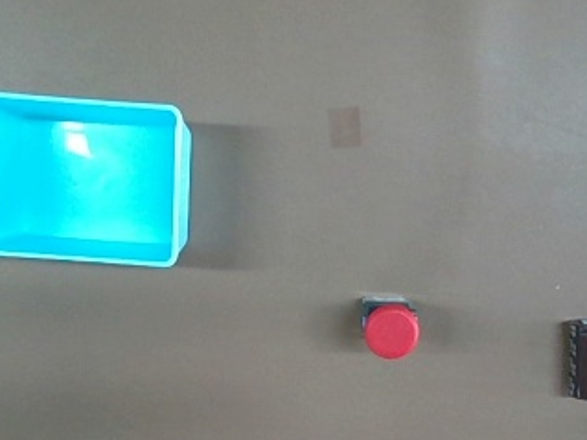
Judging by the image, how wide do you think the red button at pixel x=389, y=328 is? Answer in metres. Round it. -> 0.04m
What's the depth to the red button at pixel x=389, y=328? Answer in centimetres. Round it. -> 50cm
